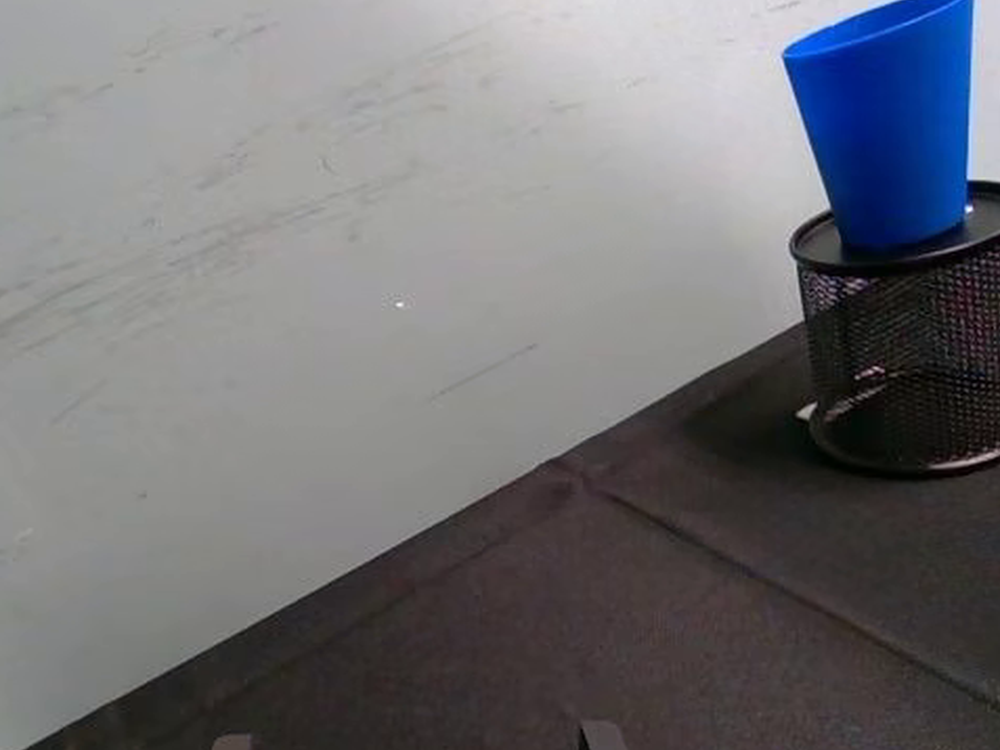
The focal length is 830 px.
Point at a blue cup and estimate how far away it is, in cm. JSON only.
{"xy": [881, 76], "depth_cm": 29.1}
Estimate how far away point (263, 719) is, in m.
0.37
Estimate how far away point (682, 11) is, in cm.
69.5
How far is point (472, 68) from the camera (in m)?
0.66
